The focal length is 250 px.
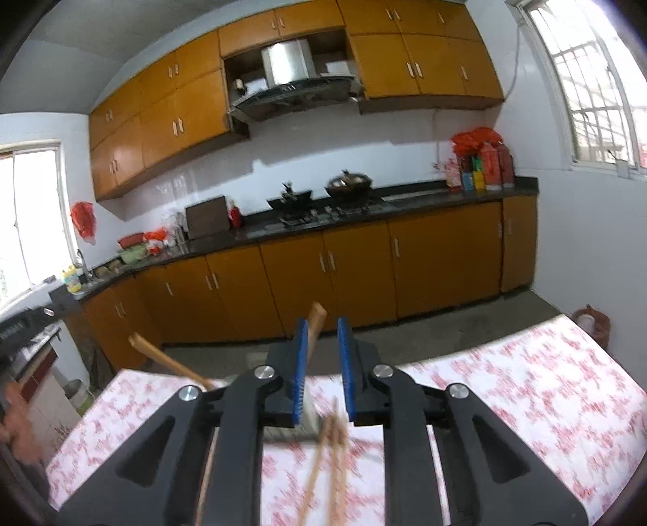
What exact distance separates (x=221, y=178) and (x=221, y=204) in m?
0.222

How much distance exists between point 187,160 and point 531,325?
2804 mm

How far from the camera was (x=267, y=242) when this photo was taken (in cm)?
139.8

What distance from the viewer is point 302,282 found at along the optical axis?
57.74 inches

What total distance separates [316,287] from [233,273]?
0.519 meters

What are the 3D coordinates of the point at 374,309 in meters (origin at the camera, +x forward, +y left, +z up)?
(1.507, -0.320, -0.282)

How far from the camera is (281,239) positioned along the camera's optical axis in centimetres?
138.9

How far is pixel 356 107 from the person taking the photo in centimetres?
161.2

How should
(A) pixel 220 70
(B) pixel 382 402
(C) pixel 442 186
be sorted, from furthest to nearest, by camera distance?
(C) pixel 442 186, (A) pixel 220 70, (B) pixel 382 402

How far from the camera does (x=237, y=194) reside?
73.35 inches

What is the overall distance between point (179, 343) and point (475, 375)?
2079 mm

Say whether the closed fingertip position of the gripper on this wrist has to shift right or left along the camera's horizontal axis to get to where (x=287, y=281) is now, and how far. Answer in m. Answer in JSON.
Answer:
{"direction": "left", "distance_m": 0.212}

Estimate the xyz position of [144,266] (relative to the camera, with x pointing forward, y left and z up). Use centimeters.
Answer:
(149.3, 132.0, -1.8)

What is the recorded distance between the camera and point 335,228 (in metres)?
1.356

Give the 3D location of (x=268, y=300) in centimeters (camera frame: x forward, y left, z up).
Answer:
(151.9, 34.0, -23.0)

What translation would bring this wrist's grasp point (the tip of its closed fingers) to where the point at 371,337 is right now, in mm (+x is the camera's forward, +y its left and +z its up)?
(1370, -308, -427)

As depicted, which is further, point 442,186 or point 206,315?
point 442,186

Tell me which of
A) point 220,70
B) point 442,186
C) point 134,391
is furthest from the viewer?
point 442,186

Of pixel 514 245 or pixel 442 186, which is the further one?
pixel 442 186

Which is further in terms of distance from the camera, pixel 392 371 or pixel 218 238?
pixel 218 238

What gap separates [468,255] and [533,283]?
0.725 m

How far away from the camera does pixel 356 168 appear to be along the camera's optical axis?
175.9 cm

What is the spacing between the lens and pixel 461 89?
1.183 m

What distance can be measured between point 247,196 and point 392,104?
130.7cm

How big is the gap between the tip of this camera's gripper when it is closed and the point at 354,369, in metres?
0.047

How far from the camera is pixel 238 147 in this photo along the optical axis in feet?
5.741

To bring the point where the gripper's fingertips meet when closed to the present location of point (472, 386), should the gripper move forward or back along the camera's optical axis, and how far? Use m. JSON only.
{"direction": "forward", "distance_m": 0.203}
